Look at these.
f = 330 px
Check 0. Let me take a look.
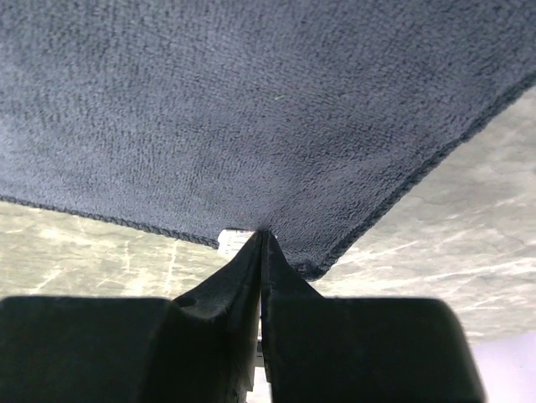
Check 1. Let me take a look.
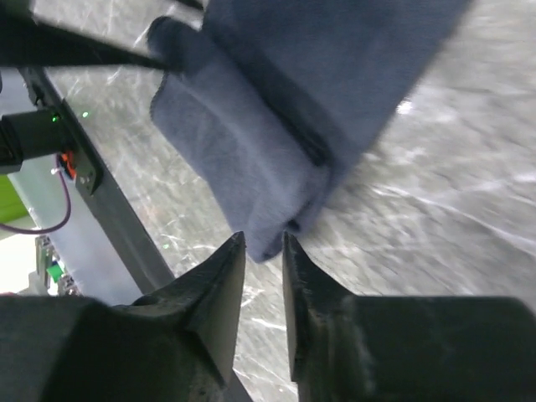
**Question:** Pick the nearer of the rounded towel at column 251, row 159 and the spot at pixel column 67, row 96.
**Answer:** the rounded towel at column 251, row 159

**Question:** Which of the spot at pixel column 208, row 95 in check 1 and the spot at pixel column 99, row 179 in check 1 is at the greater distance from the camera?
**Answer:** the spot at pixel column 99, row 179 in check 1

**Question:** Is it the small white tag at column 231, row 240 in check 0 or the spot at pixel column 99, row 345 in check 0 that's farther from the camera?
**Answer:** the small white tag at column 231, row 240 in check 0

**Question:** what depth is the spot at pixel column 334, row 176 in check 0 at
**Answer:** 116 mm

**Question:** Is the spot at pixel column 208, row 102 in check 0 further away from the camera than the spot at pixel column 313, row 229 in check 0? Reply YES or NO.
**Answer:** NO

